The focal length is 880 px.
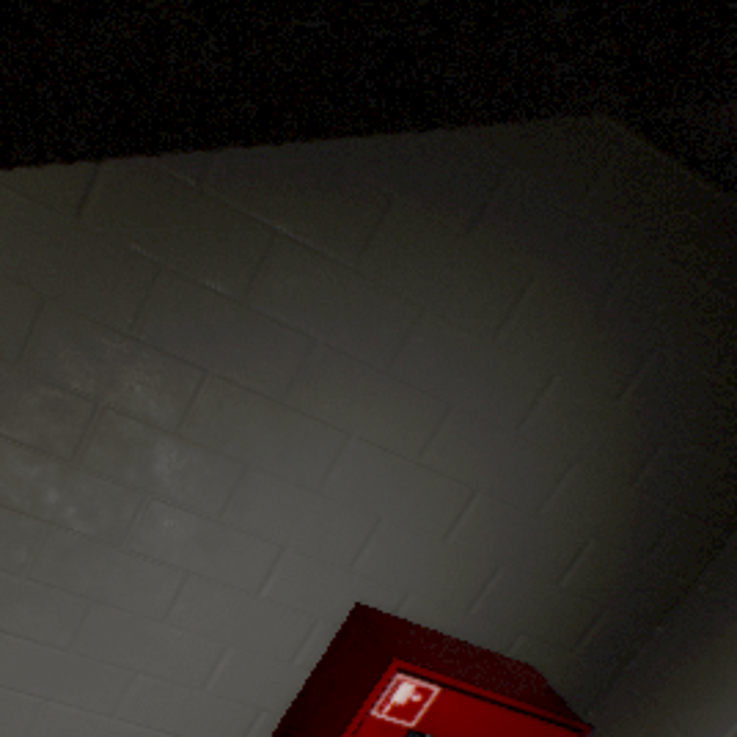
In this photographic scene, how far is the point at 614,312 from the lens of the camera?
7.78 feet

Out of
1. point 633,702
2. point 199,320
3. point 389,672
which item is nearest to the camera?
point 199,320

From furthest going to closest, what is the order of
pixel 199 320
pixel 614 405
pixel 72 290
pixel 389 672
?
pixel 614 405 → pixel 389 672 → pixel 199 320 → pixel 72 290

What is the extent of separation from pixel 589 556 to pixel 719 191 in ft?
3.11

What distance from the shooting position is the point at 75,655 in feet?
6.98

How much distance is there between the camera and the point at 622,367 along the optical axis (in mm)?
2429

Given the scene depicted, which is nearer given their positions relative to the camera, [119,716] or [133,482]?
[133,482]

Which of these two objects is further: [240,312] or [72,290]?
[240,312]

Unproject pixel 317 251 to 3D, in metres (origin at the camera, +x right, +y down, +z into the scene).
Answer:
(-0.13, -0.24, 2.05)

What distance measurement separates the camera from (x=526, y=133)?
7.05 feet

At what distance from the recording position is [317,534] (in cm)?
227

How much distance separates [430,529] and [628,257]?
78 centimetres

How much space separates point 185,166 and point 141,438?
60cm

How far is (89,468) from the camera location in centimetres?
200

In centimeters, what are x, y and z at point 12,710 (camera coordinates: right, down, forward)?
(-94, 90, 211)

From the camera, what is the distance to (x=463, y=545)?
2.44 meters

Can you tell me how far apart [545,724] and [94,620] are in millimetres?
1231

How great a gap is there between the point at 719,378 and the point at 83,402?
1.62 meters

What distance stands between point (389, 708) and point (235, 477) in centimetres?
70

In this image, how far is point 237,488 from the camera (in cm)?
215

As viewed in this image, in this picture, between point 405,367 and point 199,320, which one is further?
point 405,367

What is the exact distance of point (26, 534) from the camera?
6.52 feet

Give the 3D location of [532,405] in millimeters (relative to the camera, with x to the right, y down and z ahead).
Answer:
(386, 112, 2373)
